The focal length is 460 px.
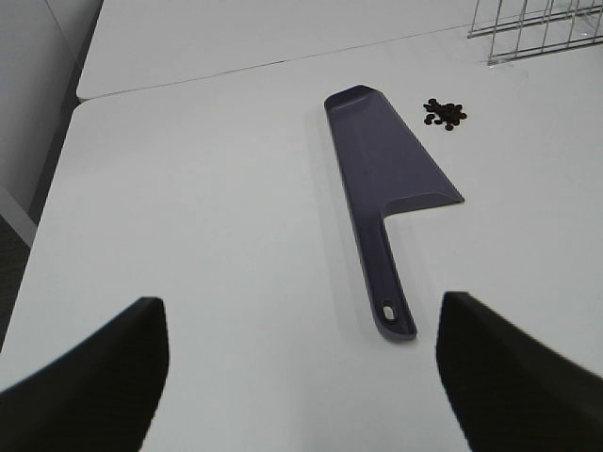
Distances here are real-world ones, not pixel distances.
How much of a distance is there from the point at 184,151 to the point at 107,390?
493mm

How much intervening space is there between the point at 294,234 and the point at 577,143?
312mm

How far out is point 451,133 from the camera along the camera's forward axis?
0.53m

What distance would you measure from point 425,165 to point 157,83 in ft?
1.29

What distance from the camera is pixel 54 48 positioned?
77.7 centimetres

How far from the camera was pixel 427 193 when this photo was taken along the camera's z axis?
47.0cm

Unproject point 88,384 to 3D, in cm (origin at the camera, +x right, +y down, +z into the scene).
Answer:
(-3.6, 3.0, 7.9)

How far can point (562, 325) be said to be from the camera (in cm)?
36.8

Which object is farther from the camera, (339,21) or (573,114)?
(339,21)

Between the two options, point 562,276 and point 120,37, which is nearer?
point 562,276

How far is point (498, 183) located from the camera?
47.0cm

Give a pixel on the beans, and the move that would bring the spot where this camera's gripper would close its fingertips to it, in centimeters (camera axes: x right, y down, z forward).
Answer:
[446, 113], offset (17.1, -14.0, 42.6)

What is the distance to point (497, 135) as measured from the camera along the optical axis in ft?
1.69

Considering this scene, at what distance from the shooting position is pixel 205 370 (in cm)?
37.8

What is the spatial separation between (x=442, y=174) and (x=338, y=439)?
27.7 centimetres

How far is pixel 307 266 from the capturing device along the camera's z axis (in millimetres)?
432

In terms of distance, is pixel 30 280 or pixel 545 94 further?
pixel 545 94

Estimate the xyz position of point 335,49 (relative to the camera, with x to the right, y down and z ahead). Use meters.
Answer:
(0.051, -0.221, 0.661)
